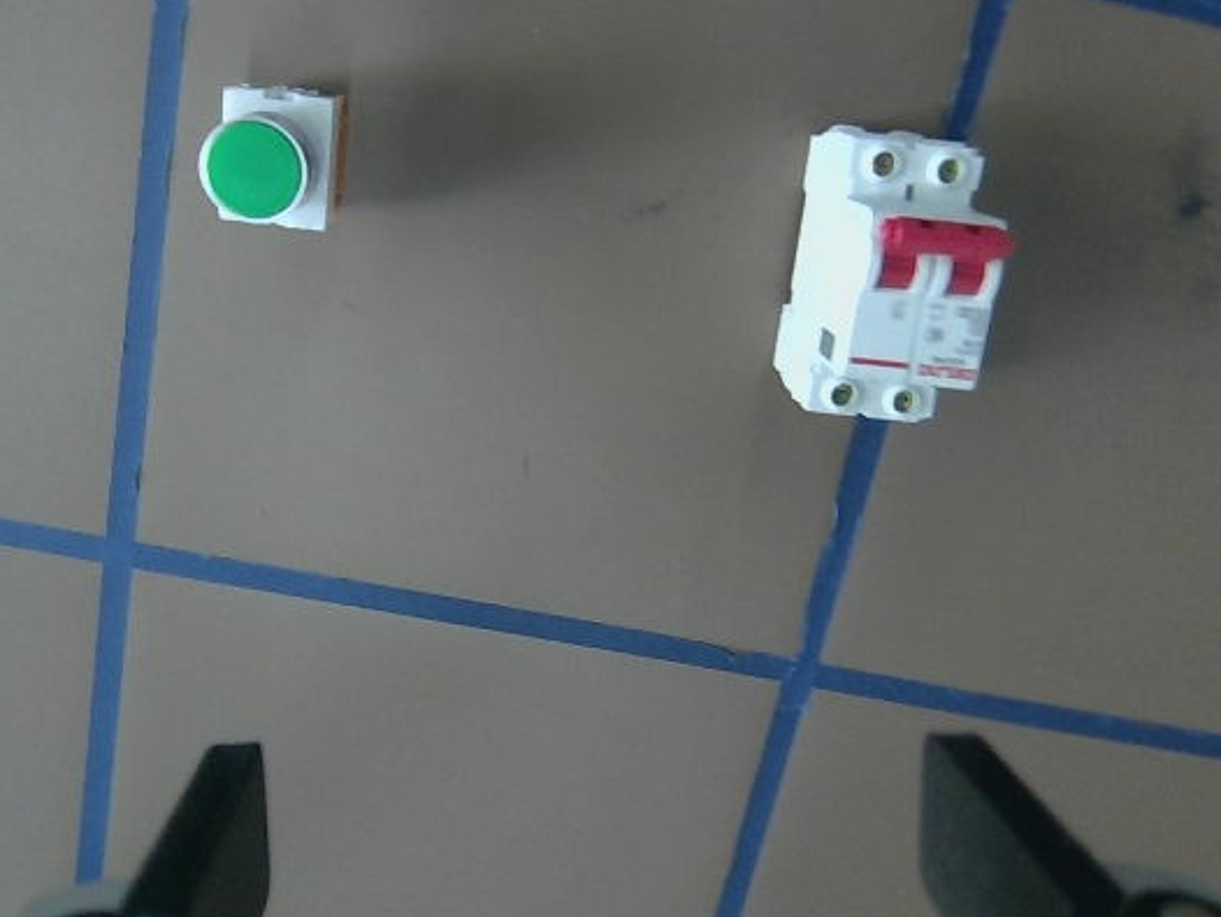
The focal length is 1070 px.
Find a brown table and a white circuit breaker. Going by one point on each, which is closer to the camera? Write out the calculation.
Brown table: at (518, 470), depth ~ 35.7 cm
White circuit breaker: at (899, 307), depth ~ 27.5 cm
Comparison: 27.5 < 35.7
Answer: white circuit breaker
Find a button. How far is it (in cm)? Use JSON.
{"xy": [277, 168], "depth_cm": 27.1}
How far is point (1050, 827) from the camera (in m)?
0.119
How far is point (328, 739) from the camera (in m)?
0.386
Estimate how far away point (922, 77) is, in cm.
32.2
